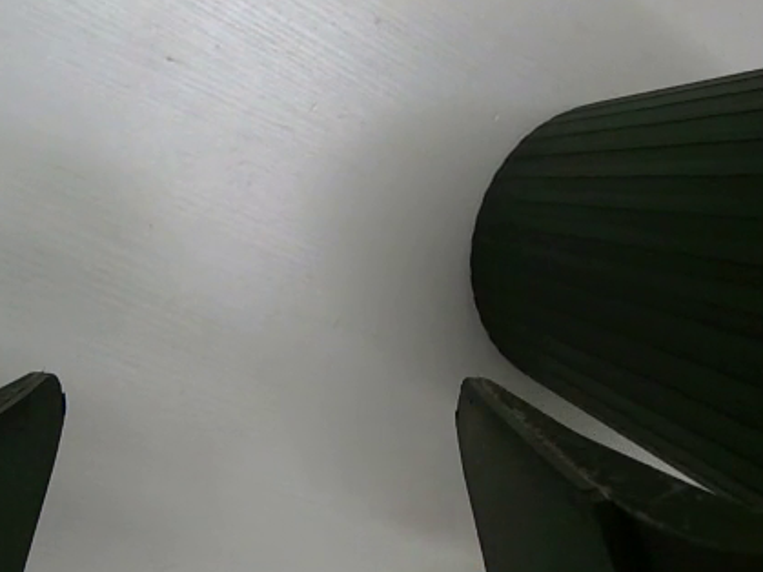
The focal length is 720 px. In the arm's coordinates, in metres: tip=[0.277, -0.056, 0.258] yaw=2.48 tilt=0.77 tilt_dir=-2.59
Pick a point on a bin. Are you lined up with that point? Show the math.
Bin: at (696, 268)
Spot straight below the gripper: (127, 265)
Error right in the picture ≈ 0.183 m
Error up in the picture ≈ 0.013 m
Picture right, in the arm's axes = (cos(yaw), sin(yaw)) = (cos(2.48), sin(2.48)) = (-0.789, 0.614)
Picture up, in the arm's axes = (-sin(yaw), cos(yaw)) = (-0.614, -0.789)
Move = error right * picture right + error up * picture up = 0.183 * (-0.789, 0.614) + 0.013 * (-0.614, -0.789) = (-0.152, 0.102) m
Target = tip + move = (0.277, -0.056) + (-0.152, 0.102) = (0.125, 0.046) m
Length of the move = sqrt((-0.152)^2 + 0.102^2) = 0.183 m
Lined up (within 0.02 m)? 0.183 >= 0.02, so no
